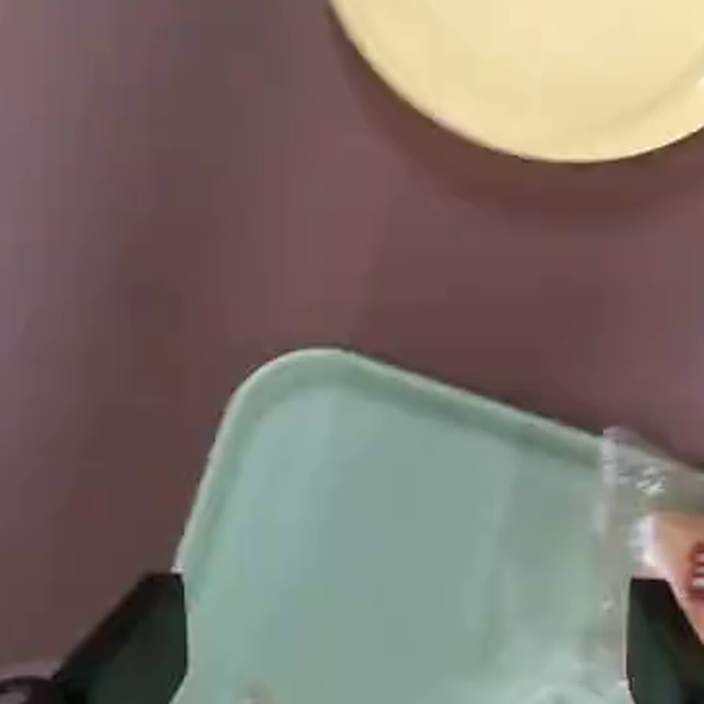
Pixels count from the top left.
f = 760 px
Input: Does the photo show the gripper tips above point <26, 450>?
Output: No.
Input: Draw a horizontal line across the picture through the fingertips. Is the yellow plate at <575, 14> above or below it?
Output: Above.
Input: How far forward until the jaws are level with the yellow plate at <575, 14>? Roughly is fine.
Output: 15 cm.
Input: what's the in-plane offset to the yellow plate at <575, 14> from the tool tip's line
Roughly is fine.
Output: 5 cm right, 16 cm up.
